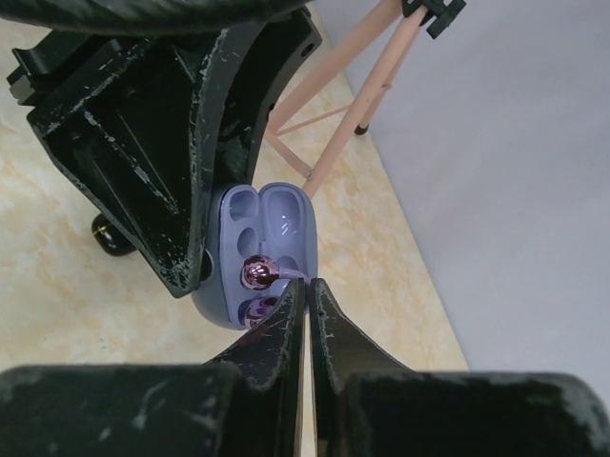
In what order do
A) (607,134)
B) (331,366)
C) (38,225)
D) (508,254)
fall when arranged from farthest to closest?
(508,254) > (607,134) > (38,225) > (331,366)

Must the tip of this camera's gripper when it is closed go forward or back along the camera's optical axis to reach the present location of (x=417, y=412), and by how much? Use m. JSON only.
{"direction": "back", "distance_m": 0.118}

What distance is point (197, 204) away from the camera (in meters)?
0.16

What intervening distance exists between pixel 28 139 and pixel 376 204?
42.1 cm

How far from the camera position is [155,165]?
0.16m

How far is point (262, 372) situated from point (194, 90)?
10.0 cm

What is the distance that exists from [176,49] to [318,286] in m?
0.09

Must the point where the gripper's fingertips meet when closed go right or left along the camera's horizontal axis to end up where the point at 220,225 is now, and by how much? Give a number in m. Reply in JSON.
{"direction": "left", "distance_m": 0.034}

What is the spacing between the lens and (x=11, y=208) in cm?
35.2

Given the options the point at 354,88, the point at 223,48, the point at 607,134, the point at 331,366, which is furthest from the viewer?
the point at 354,88

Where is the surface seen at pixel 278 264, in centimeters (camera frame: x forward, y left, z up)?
(18.4, 1.1, -1.6)

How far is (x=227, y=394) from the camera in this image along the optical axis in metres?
0.03

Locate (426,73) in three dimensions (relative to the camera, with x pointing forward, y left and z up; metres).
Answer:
(0.543, -0.162, 0.206)

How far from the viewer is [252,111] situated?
0.607 feet

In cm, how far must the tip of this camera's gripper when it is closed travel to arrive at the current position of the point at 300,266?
3.6

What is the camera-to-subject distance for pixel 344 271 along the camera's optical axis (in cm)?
53.0

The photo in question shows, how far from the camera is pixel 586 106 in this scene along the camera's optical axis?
1.370 ft

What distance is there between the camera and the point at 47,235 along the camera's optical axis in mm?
360

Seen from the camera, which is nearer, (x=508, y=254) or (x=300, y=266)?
(x=300, y=266)

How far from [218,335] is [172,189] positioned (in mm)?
289

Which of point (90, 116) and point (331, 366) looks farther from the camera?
point (90, 116)

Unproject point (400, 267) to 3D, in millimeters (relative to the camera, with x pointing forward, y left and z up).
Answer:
(590, -138, -56)

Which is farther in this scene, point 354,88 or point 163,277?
point 354,88

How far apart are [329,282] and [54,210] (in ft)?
0.99

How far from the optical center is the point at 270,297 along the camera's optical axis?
6.72 inches

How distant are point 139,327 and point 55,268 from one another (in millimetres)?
87

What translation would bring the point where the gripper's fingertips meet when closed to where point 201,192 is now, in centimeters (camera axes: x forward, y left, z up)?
(0.6, 4.0, 3.5)
